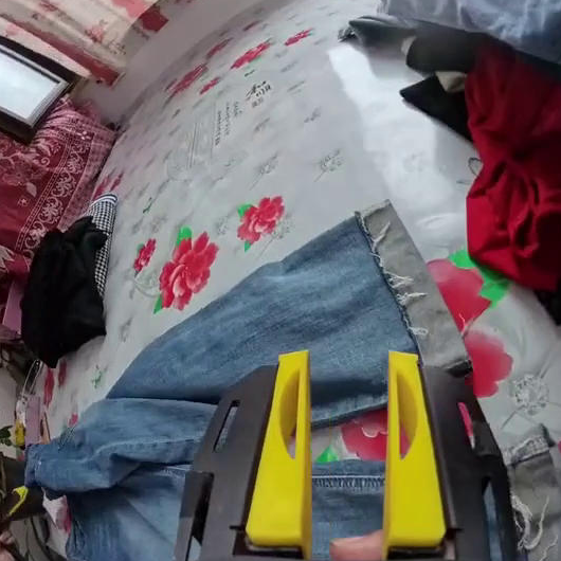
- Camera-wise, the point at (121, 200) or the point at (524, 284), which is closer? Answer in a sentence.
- The nearer one is the point at (524, 284).
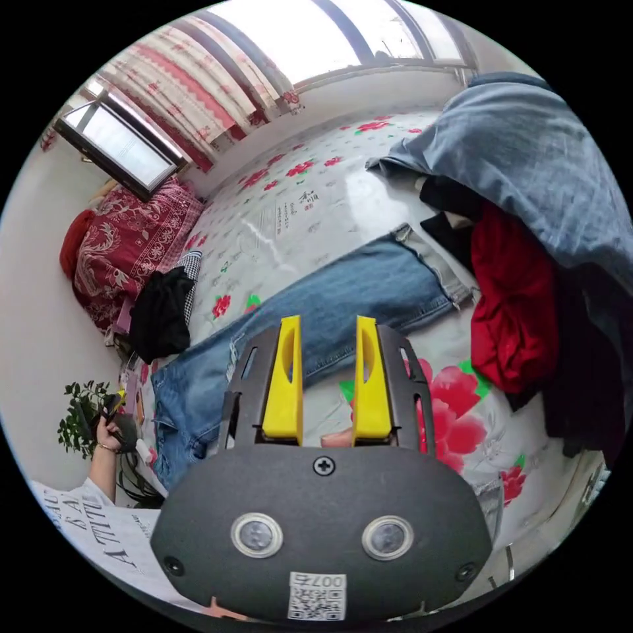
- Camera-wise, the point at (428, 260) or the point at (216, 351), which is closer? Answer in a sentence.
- The nearer one is the point at (428, 260).
